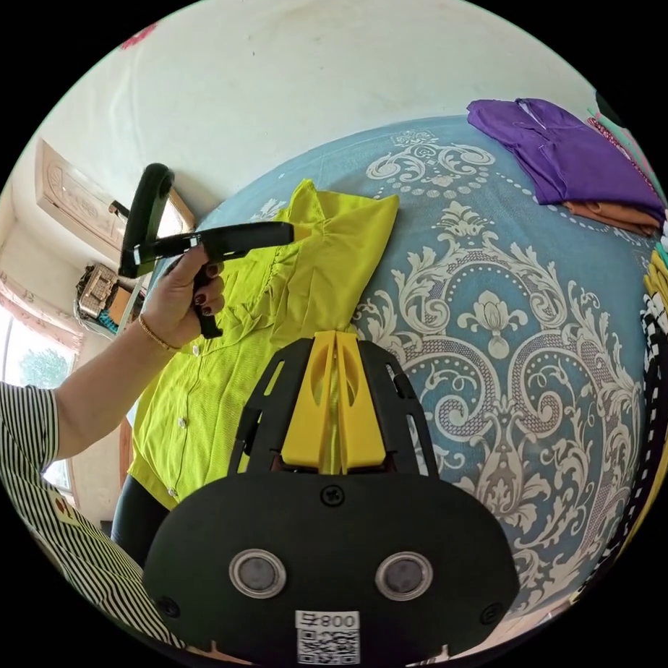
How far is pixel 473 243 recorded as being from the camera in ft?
0.736

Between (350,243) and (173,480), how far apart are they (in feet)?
2.006

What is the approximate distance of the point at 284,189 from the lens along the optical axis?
0.580 meters

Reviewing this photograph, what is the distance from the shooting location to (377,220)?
0.956 ft

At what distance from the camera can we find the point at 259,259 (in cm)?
44.3

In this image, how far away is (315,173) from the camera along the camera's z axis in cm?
52.9

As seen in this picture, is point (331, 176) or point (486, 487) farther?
point (331, 176)

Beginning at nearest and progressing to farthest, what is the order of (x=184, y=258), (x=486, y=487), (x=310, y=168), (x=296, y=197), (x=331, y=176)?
(x=486, y=487)
(x=184, y=258)
(x=296, y=197)
(x=331, y=176)
(x=310, y=168)

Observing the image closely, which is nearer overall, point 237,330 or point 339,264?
point 339,264

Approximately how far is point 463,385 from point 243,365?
1.066ft

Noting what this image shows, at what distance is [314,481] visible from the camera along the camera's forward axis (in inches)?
1.85

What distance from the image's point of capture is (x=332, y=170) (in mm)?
488

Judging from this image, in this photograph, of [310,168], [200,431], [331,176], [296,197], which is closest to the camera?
[200,431]

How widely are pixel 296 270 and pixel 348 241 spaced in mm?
98

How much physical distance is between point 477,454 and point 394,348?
144 millimetres

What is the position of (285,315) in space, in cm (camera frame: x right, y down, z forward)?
(-7.5, -2.9, 31.2)

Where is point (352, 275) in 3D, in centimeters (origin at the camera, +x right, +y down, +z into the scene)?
(2.5, -8.0, 26.7)

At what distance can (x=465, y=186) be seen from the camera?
26.7 centimetres

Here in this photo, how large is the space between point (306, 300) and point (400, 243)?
0.165m

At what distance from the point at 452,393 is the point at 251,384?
0.280 meters

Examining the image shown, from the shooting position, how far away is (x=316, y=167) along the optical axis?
1.794 ft

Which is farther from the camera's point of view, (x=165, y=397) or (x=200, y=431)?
(x=165, y=397)

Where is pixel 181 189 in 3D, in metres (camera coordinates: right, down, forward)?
(-0.939, -0.902, 0.850)
